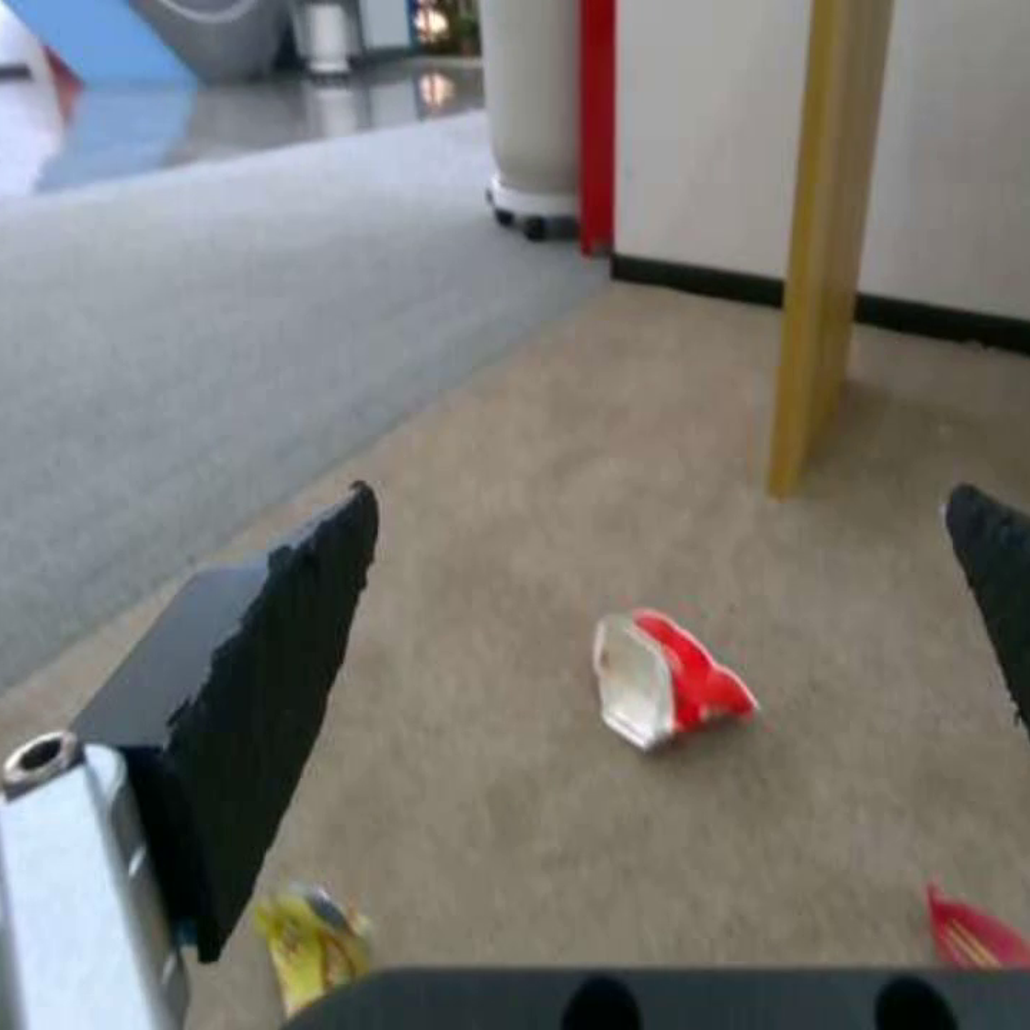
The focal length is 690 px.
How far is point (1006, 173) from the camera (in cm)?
120.8
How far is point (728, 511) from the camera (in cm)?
87.1
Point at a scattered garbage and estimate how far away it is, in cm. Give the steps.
Location: (316, 939)
Edges: (270, 957), (368, 924)
Size in the image = sqrt((368 - 270)**2 + (957 - 924)**2) = 103 px
Physical size ~ 6.4 cm
Depth = focal length * physical size / size in the image = 690 * 6.4 / 103 = 42.9 cm
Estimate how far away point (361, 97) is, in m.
4.523
